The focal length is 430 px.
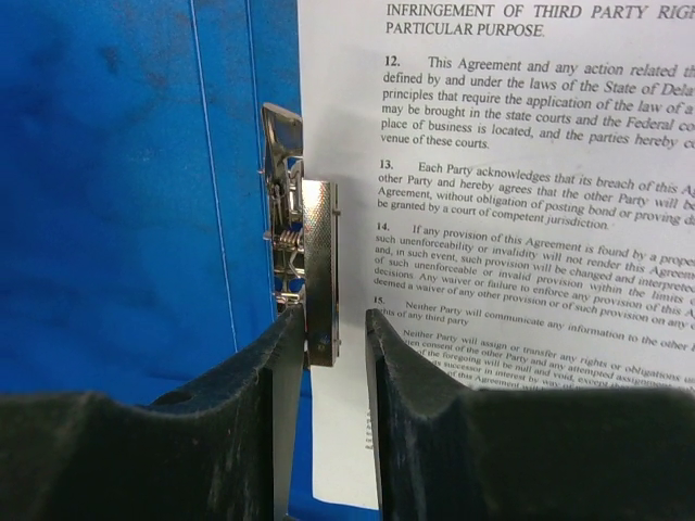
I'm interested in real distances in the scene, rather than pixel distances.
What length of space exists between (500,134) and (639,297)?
0.257ft

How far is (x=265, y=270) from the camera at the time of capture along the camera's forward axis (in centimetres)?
16.9

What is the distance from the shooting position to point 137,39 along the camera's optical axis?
0.136m

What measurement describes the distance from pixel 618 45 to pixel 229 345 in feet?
0.582

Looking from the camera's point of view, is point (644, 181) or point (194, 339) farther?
point (194, 339)

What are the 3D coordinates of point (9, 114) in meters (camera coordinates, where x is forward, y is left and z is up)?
(0.156, 0.127, 0.055)

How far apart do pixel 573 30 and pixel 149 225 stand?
15.9 centimetres

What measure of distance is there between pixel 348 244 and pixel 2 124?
5.43 inches

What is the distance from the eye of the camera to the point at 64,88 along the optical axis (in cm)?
14.8

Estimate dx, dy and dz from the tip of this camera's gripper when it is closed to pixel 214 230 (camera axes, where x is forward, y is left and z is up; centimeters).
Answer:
(1.5, 4.7, 3.2)

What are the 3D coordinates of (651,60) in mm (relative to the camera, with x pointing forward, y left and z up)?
(117, -83, 57)

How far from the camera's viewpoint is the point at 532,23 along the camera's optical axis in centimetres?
11.7

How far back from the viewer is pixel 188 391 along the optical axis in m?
0.078

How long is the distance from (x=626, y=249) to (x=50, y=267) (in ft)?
0.758

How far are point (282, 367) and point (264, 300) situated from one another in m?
0.076

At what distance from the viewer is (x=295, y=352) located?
0.410ft

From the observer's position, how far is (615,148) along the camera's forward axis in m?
0.128

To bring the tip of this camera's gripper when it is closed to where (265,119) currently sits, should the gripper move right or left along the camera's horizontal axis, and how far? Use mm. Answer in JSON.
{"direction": "left", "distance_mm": 23}

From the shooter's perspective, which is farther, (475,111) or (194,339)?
(194,339)

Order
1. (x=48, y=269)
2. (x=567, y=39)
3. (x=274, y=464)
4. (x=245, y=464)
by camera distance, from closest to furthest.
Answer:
1. (x=245, y=464)
2. (x=274, y=464)
3. (x=567, y=39)
4. (x=48, y=269)

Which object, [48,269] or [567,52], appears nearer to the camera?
[567,52]

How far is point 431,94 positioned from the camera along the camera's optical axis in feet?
0.426

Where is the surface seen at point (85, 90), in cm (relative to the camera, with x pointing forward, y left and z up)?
(14.7, 9.3, 6.1)

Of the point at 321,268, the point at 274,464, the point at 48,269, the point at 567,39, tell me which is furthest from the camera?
the point at 48,269

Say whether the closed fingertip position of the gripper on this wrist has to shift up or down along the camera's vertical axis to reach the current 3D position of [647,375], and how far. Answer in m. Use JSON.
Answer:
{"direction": "down", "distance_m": 0.024}

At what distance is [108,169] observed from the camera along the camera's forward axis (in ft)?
0.525

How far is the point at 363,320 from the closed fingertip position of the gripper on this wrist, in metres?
0.026
